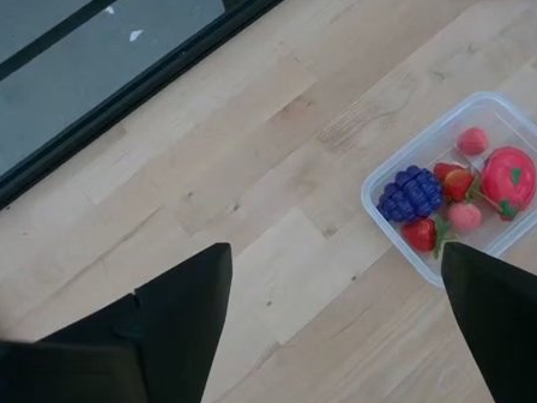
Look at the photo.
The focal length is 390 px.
1. Is the large red fruit at 508,178 under 8 centimetres across?
a. No
b. Yes
b.
2. Move the red strawberry at 460,179, not the camera: which way, horizontally, gets it centred in the image?
a. left
b. right
a.
3. In camera-relative terms, what left/right, up/down and forward/back movement carries the large red fruit at 508,178 to the position of the red strawberry at 460,179?
a. 4.1 centimetres left, 0.1 centimetres down, 0.7 centimetres forward
b. 4.1 centimetres right, 0.1 centimetres down, 0.7 centimetres forward
a.
